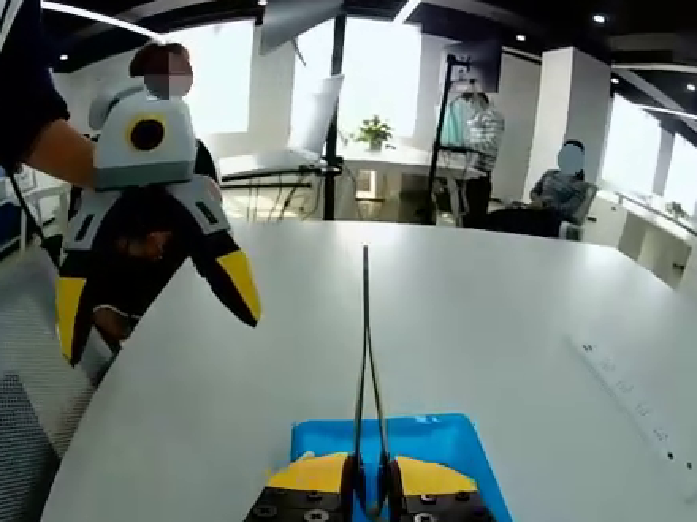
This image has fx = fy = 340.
1. So how far away from us is the point at (347, 258) in this picture? Answer in inches. Tell me briefly.
Looks like 22.8 inches.
2. Of the point at (308, 446) and the point at (425, 92), which is a longer way from the camera? Tell me briefly.
I'd go with the point at (425, 92).
3. What depth would a depth sensor at the camera report for the point at (206, 483)? Answer in inches. Tell me briefly.
Looks like 7.5 inches.
4. how far the point at (308, 446) from the point at (111, 247)
Answer in inches. Tell me briefly.
Approximately 7.0 inches.
5. From the camera's point of view, is the point at (241, 204) more than 60 inches away?
Yes
6. How far does the camera sit from the point at (156, 445)? Answer in inches. Tell me briefly.
8.4 inches, roughly.
7. If you stretched a string from the point at (347, 258) straight to the point at (156, 445), how long would it be? Answer in inches. Tell me briefly.
It comes to 16.8 inches.
8. Along the viewing direction, how far away is the point at (111, 247)? Answer in inches. Tell me briefly.
Approximately 6.7 inches.
